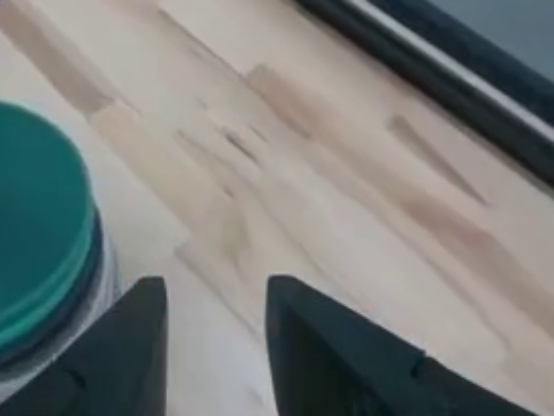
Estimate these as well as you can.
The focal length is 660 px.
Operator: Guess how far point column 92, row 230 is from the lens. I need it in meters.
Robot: 0.326 meters.
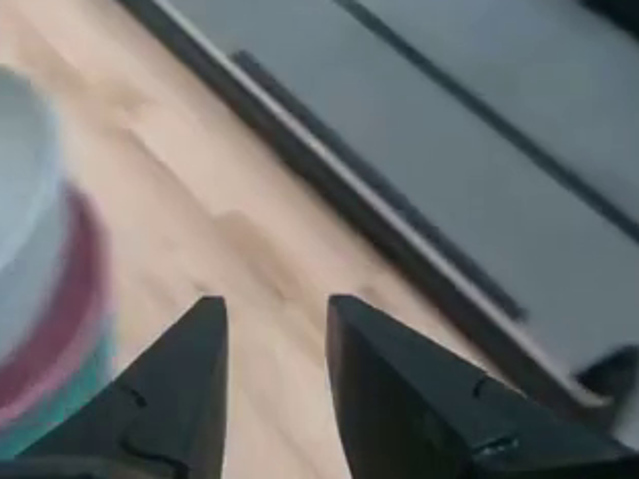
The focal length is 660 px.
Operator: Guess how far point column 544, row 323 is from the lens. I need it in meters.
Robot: 1.757 meters.
